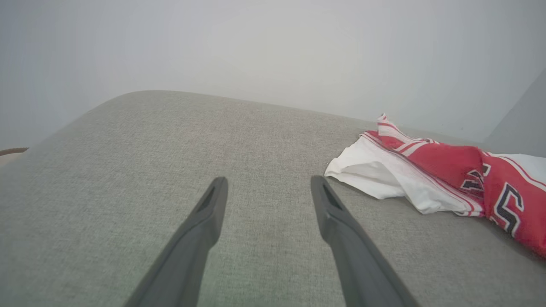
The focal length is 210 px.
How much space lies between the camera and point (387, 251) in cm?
17.2

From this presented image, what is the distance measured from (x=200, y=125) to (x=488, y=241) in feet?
1.150

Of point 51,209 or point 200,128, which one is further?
point 200,128

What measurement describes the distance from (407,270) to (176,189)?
211 millimetres

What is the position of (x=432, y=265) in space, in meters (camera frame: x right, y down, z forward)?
(0.134, 0.098, 0.167)

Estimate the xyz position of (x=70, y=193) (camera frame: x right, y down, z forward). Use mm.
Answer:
(-185, 42, 186)

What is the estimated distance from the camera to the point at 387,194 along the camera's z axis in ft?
0.700

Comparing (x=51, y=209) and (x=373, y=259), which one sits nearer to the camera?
(x=373, y=259)

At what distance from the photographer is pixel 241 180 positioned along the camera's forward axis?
0.710ft

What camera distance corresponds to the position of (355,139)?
0.305 m

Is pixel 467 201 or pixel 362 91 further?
pixel 362 91

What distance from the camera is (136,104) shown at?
1.133 ft

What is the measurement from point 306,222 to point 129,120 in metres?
0.282

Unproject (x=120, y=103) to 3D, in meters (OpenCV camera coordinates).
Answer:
(-0.252, -0.075, 0.347)

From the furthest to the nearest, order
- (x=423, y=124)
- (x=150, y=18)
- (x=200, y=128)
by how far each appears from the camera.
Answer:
(x=423, y=124)
(x=150, y=18)
(x=200, y=128)

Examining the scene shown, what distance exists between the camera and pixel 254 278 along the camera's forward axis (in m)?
0.149

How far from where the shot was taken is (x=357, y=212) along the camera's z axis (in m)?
0.198

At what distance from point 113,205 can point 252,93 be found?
44.3cm

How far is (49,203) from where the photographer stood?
0.177 meters

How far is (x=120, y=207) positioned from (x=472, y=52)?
74.7 centimetres

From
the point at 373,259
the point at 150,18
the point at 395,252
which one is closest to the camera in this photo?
the point at 373,259

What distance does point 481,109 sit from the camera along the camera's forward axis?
56.3 centimetres

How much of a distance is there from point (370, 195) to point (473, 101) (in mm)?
593
